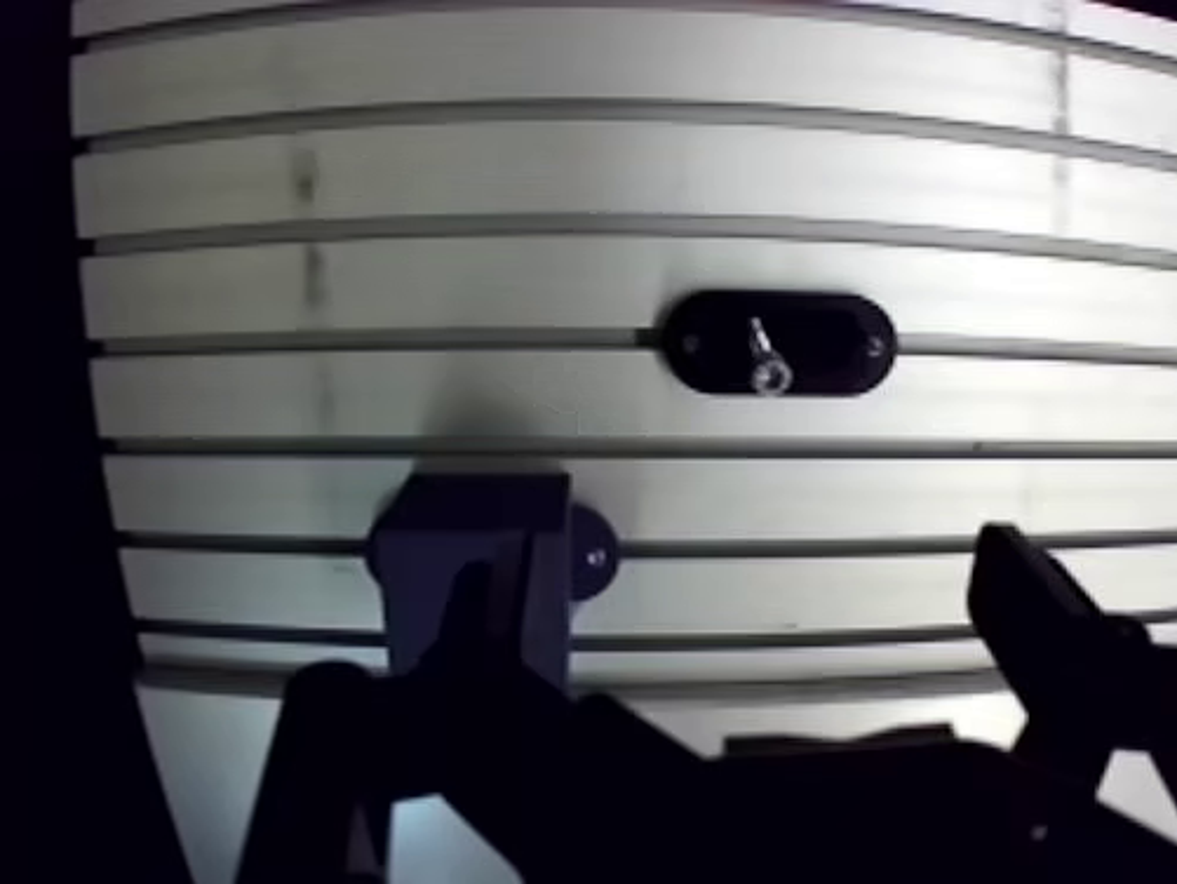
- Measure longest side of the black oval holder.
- 4.3 inches
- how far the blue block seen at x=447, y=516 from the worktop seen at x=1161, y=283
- 14.3 inches
